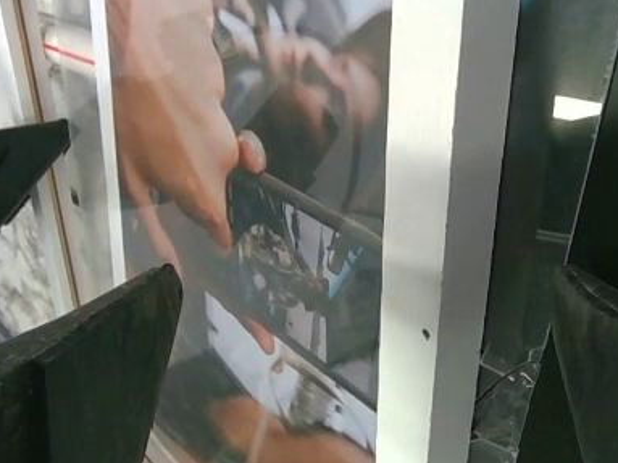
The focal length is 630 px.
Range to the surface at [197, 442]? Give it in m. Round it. 0.38 m
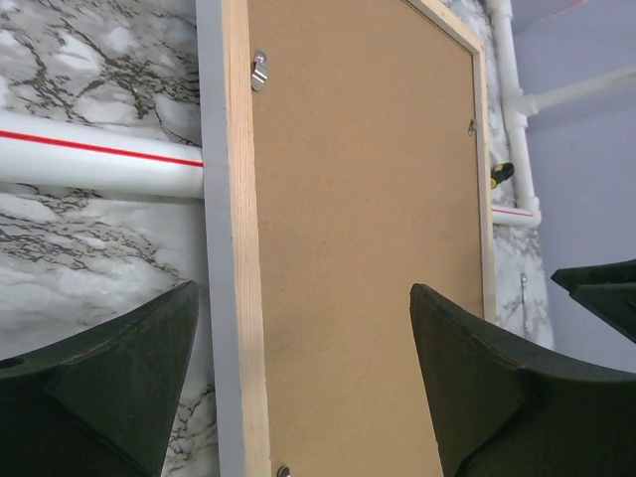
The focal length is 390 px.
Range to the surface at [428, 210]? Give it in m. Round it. 0.33 m
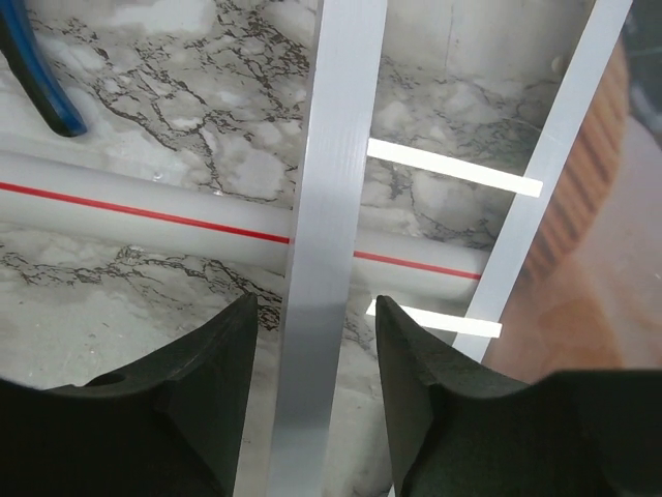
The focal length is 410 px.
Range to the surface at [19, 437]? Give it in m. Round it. 0.04 m
